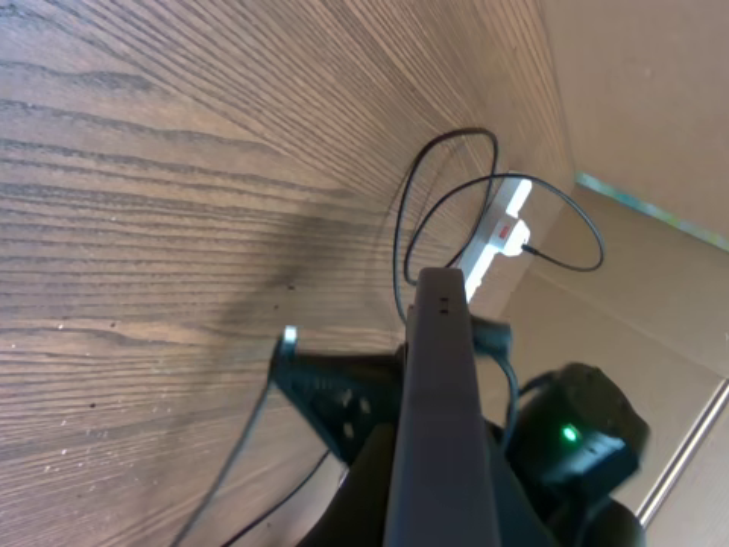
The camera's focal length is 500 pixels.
Q1. I'd like the distance from the camera to the spot at (x=629, y=307).
A1. 0.944 m

Q2. how far apart the spot at (x=365, y=233) and the spot at (x=571, y=284)
A2. 0.719 m

Q3. Give me the range from the camera to the spot at (x=473, y=490).
A3. 0.068 m

Q4. Which is further into the scene, the spot at (x=571, y=284) or the spot at (x=365, y=233)?
A4. the spot at (x=571, y=284)

Q5. Is the spot at (x=125, y=287) or the spot at (x=383, y=303) the nearer one?
A5. the spot at (x=125, y=287)

Q6. I need to know if the spot at (x=166, y=204) is closer than 0.1 m to the camera.
A6. no

Q7. The spot at (x=166, y=204) from the spot at (x=473, y=490), distance?
A7. 0.237 m

